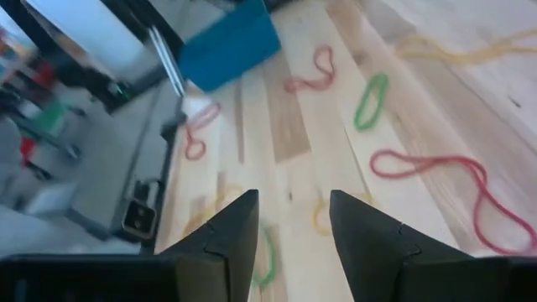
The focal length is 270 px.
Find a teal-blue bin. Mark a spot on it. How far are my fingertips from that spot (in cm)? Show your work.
Where the fingertips would meet: at (295, 198), depth ≈ 10.9 cm
Teal-blue bin: at (233, 45), depth ≈ 45.3 cm
Ahead = object depth − fingertip depth = 45.3 − 10.9 = 34.4 cm
Right of the fingertips ≈ -7.0 cm
Down from the fingertips ≈ -19.7 cm
Straight-line distance = √(ahead² + right² + down²) = √(34.4² + (-7.0)² + (-19.7)²) = 40.3 cm
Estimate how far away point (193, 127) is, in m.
0.477
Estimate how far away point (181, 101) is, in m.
0.562
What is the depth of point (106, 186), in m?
2.285
